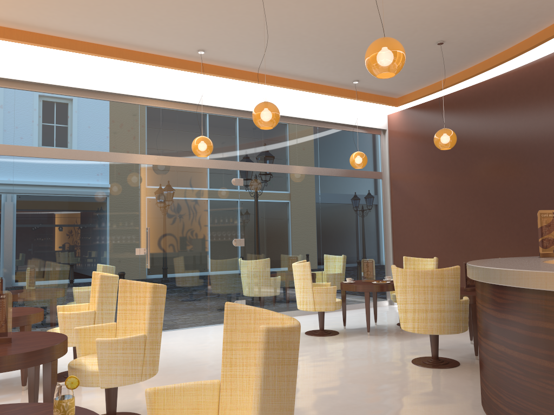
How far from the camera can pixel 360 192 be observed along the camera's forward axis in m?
9.27

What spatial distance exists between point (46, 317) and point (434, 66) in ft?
22.2

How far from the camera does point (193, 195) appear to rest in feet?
24.7

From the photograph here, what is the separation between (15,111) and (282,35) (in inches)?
144

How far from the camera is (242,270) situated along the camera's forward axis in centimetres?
786

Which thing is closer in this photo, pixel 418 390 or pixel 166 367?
pixel 418 390

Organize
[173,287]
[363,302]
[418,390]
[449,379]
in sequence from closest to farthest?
[418,390] → [449,379] → [173,287] → [363,302]

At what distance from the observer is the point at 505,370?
2915 mm

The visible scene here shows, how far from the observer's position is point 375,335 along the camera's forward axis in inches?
254

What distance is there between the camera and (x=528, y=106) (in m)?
6.97

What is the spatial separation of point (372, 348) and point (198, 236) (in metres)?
3.21

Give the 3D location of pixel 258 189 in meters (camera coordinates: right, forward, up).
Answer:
(-0.32, 8.13, 0.31)

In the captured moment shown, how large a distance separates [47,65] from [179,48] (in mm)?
1794

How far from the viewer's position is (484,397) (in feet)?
10.8

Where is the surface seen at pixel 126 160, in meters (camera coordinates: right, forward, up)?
(-2.21, 7.02, 0.69)

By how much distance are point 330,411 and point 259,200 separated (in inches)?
191

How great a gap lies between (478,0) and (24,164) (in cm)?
599

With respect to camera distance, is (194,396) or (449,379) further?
(449,379)

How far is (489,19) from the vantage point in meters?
5.98

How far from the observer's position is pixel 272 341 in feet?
5.08

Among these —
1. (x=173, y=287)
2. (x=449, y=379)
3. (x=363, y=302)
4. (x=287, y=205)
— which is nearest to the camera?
(x=449, y=379)

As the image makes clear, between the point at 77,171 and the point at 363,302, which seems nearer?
the point at 77,171

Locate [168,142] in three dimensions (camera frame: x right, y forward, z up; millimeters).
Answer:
(-1669, 7382, 995)
